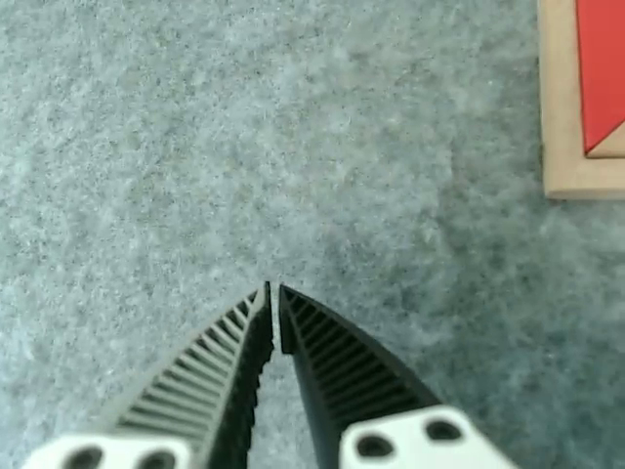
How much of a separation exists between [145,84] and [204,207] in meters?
0.062

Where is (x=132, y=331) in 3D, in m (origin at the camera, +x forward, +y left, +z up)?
(0.172, 0.067, -0.039)

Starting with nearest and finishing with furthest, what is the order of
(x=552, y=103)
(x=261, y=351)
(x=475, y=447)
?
(x=475, y=447)
(x=261, y=351)
(x=552, y=103)

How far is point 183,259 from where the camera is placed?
17.2cm

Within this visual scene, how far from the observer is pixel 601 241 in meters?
0.147

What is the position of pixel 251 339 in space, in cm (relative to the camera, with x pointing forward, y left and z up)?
(10.6, 1.3, -2.6)

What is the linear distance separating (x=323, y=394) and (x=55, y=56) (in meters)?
0.197

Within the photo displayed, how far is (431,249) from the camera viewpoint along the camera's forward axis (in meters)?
0.156

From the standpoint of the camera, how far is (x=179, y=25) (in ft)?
0.623

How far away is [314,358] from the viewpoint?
9.9 cm

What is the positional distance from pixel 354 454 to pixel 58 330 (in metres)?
0.150

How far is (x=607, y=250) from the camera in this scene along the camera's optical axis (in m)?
0.146

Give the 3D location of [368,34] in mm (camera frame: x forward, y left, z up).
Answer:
(171, -24, 75)

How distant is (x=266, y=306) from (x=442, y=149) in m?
0.088

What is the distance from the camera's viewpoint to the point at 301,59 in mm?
177

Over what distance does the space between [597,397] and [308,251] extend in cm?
10.5

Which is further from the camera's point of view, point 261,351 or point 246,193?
point 246,193

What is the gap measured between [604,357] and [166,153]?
17.3cm

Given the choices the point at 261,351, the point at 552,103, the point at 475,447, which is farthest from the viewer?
the point at 552,103

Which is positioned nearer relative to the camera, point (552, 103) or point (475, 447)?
point (475, 447)

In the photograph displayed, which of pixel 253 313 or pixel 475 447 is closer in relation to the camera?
pixel 475 447

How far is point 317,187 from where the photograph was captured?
16.7 cm

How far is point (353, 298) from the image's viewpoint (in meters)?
0.158
